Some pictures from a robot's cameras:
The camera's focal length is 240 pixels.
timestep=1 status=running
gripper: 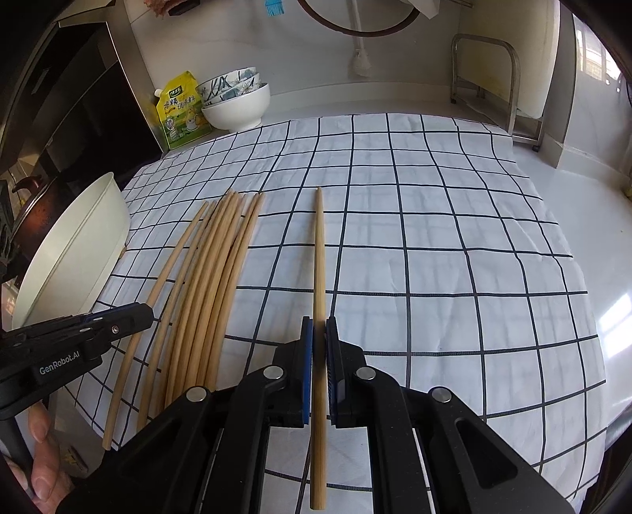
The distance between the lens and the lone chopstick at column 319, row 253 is 16.0 cm.
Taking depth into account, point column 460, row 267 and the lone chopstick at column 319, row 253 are 9.8 cm apart.
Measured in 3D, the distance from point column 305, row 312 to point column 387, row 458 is 11.2 cm.
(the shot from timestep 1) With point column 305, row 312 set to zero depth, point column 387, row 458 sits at -10.8 cm.
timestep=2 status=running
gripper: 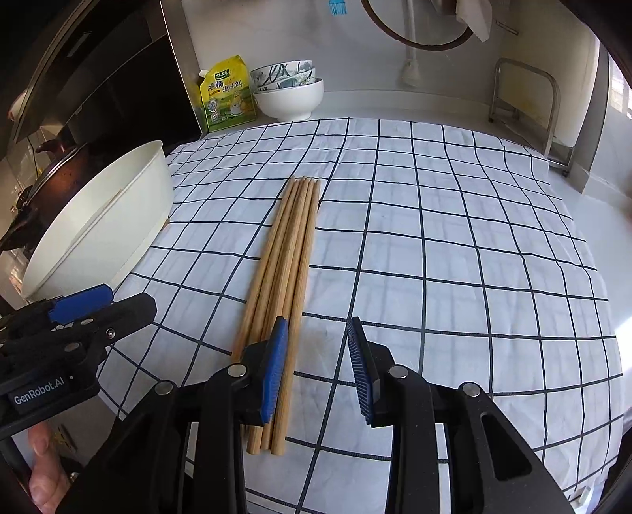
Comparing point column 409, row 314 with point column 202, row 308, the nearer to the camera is point column 409, row 314.
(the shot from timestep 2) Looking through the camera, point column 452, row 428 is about 5.8 cm away.
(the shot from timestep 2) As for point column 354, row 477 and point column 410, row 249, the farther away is point column 410, row 249.
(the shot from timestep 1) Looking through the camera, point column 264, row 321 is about 15.1 cm away.
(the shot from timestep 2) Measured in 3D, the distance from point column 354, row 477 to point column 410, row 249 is 15.5 cm.
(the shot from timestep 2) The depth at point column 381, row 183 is 22.8 cm.
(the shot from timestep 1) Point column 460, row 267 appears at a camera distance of 14.7 cm.
